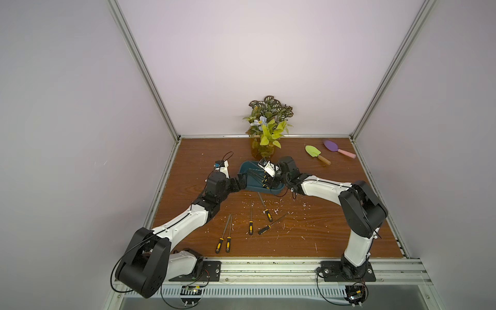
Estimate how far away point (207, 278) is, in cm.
73.5
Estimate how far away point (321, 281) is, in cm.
73.5
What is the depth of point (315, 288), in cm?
71.8
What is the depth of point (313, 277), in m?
0.74
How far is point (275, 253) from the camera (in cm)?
80.2
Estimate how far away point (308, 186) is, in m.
0.66
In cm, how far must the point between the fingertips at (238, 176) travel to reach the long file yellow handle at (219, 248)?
31.7
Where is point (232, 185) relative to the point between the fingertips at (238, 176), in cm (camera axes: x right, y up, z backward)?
-1.7, -2.5, 9.8
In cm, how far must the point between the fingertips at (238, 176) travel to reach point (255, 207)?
18.7
